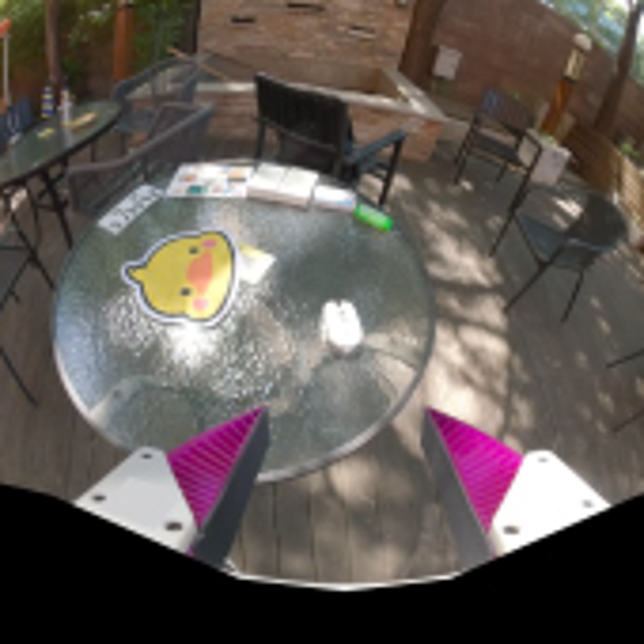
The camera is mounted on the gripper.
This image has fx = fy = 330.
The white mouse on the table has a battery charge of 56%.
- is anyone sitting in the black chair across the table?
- no, it's empty
- Which one is closer to the lens, the small white mouse near <346, 327> or the black chair near <304, 134>, in this image?
- The small white mouse
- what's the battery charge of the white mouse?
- 56%
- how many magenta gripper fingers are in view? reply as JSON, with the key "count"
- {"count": 2}
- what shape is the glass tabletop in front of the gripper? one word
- round
